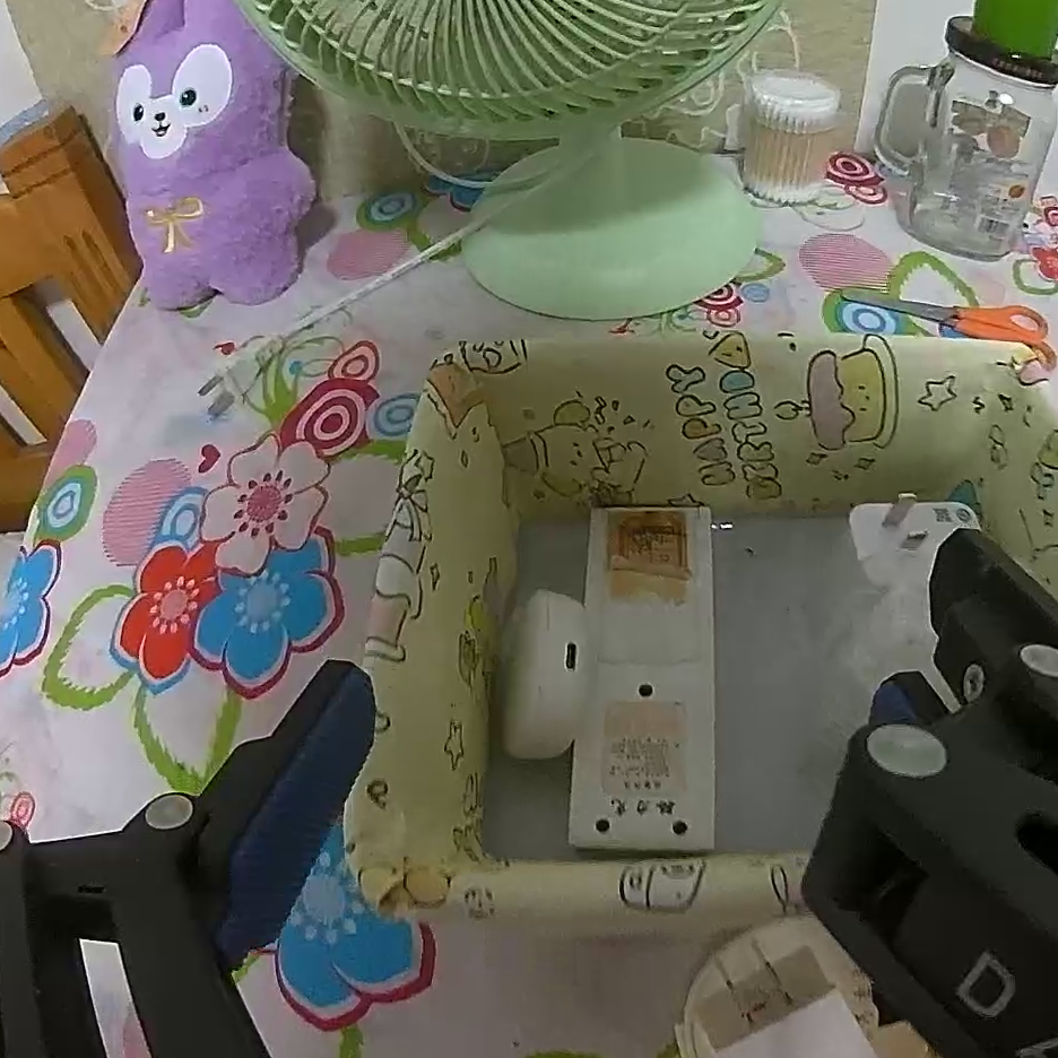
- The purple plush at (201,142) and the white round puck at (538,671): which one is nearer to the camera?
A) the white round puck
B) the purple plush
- A) the white round puck
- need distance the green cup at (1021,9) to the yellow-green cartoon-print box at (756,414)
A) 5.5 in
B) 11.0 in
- B) 11.0 in
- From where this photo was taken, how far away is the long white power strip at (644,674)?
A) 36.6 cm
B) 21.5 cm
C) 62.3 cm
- B) 21.5 cm
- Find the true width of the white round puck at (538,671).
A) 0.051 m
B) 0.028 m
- B) 0.028 m
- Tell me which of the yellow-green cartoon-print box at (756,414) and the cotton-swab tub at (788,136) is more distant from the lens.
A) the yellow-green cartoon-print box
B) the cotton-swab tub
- B) the cotton-swab tub
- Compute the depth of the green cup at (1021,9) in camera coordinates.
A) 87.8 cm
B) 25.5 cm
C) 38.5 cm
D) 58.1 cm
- B) 25.5 cm
